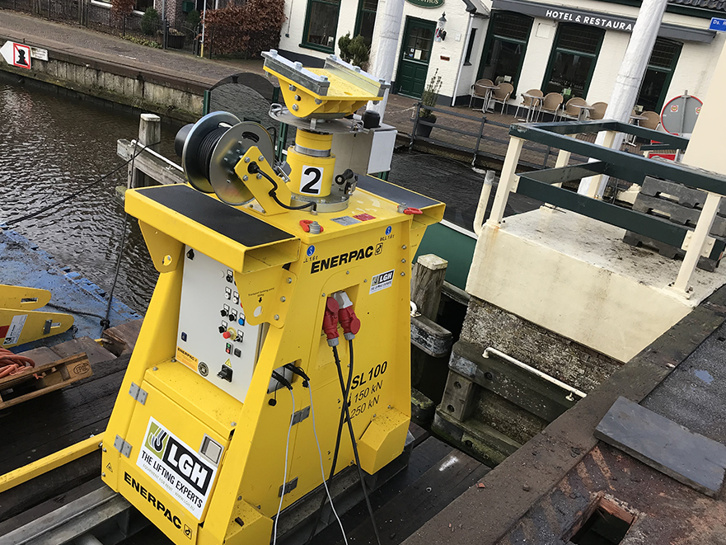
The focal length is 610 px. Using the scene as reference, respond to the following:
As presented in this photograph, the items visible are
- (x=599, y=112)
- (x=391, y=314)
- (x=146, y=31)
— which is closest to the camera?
(x=391, y=314)

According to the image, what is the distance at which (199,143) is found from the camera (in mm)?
2886

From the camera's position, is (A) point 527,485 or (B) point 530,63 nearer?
(A) point 527,485

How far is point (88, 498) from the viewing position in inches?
140

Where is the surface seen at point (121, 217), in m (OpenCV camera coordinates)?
(-4.35, -0.99, 11.08)

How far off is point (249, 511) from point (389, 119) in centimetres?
1493

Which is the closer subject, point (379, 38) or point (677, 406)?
point (677, 406)

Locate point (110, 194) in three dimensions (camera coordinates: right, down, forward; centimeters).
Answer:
(-493, -152, 1200)

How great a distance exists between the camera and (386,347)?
4.01m

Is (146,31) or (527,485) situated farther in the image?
(146,31)

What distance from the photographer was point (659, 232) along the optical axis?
15.2 ft

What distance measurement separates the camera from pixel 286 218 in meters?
3.23

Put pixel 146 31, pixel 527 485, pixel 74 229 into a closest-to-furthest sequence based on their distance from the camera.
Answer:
pixel 527 485 → pixel 74 229 → pixel 146 31

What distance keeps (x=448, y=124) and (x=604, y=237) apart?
13021 millimetres

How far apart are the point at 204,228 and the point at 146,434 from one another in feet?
4.64

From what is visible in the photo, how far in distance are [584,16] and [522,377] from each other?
16.1m

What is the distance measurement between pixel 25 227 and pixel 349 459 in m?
8.34

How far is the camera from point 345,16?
22084 mm

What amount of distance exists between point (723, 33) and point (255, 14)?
50.2 ft

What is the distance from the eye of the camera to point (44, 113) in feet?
53.6

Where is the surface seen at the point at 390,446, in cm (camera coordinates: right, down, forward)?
(19, 122, 423)

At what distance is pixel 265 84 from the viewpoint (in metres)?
8.18

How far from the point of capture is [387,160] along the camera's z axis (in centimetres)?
424
